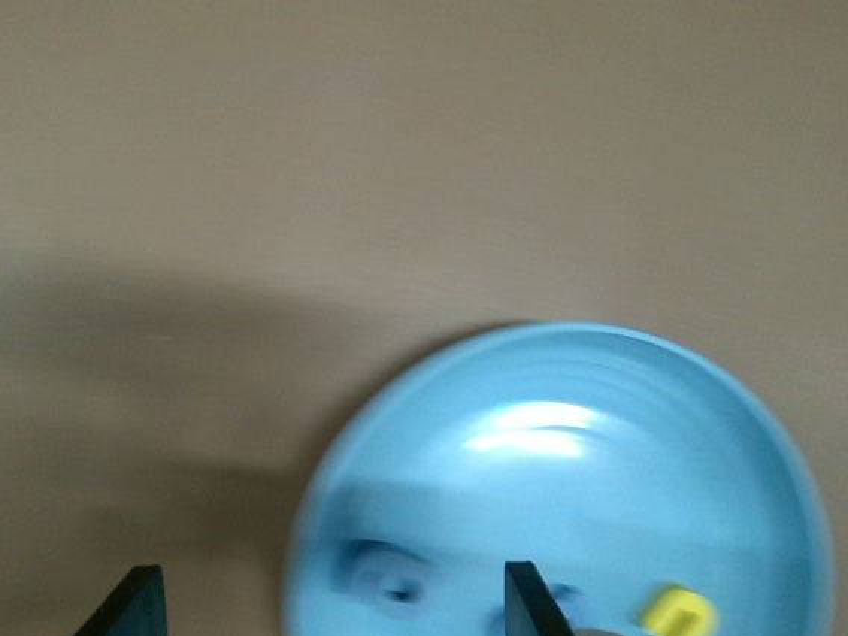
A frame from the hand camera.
Checking the yellow n-shaped letter against the blue plate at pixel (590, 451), the one nearer my gripper is the blue plate.
